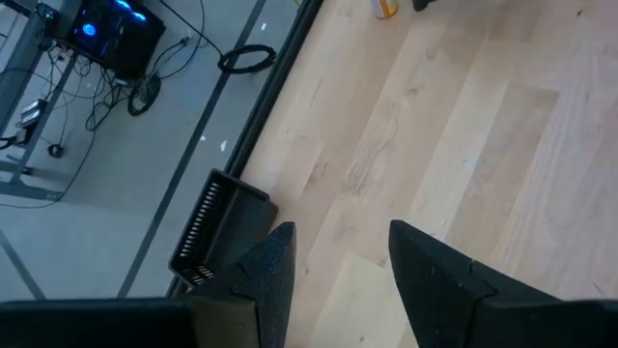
I need to know whether the black basket near (235, 211) is less than 76 centimetres from the hand's fingertips. Answer yes or no.
yes
